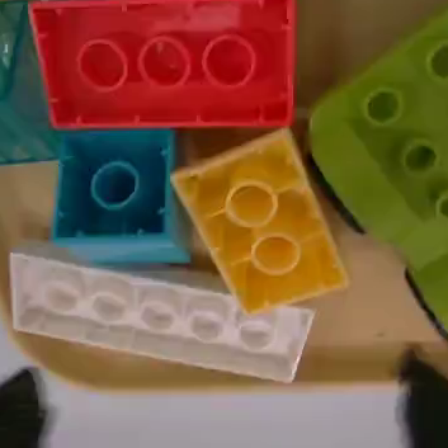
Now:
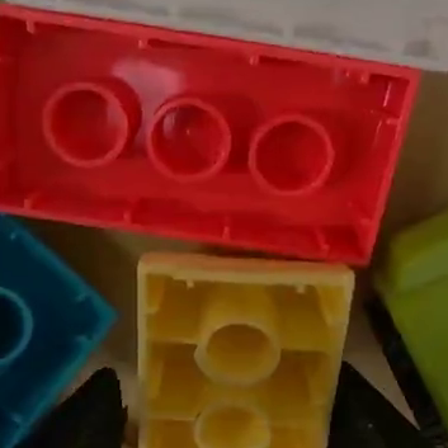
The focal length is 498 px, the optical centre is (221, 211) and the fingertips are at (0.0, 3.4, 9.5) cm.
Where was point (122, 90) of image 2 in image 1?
[119, 40]
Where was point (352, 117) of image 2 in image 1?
[263, 29]
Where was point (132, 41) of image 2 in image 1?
[118, 8]
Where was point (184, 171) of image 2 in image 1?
[167, 83]
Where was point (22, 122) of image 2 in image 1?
[65, 71]
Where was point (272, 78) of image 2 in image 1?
[205, 14]
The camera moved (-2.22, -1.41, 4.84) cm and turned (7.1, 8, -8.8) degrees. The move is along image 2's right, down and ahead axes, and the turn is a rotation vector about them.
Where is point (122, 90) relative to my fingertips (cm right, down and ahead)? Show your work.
In image 1: (119, 40)
Lens distortion: small
Without the rotation = (119, 40) rotated by (-7.1, -8, 8.8) degrees = (72, 83)
Shift in x = 72 - 122 = -50 px
Pixels from centre = 72 - 221 = -149 px
Depth = (focal length * move right - pixels from centre * move ahead) / shift = (498 * (-2.22) - (-149) * 4.84) / (-50) = (-1105.56 - (-721.16)) / (-50) = -384.4 / (-50) = 7.7 cm
Right of the camera = (x - centre x) * depth / focal length = (122 - 221) * 7.7 / 498 = -1.5 cm
Down from the camera = (y - centre y) * depth / focal length = (90 - 211) * 7.7 / 498 = -1.9 cm
From the fingertips = (right, down, depth) - fingertips = (-1.5, -1.9, 7.7) - (0.0, 3.4, 9.5) = (-1.5, -5.3, -1.8) cm
Between the fingers? no
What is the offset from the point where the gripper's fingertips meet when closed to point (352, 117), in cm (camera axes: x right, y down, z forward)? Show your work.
In image 1: (263, 29)
Lens distortion: small
Without the rotation = (263, 29) rotated by (-7.1, -8, 8.8) degrees = (215, 100)
Shift in x = 215 - 352 = -137 px
Pixels from centre = 215 - 221 = -6 px
Depth = (focal length * move right - pixels from centre * move ahead) / shift = (498 * (-2.22) - (-6) * 4.84) / (-137) = (-1105.56 - (-29.04)) / (-137) = -1076.52 / (-137) = 7.9 cm
Right of the camera = (x - centre x) * depth / focal length = (352 - 221) * 7.9 / 498 = 2.1 cm
Down from the camera = (y - centre y) * depth / focal length = (117 - 211) * 7.9 / 498 = -1.5 cm
From the fingertips = (right, down, depth) - fingertips = (2.1, -1.5, 7.9) - (0.0, 3.4, 9.5) = (2.1, -4.9, -1.6) cm
Between the fingers? no
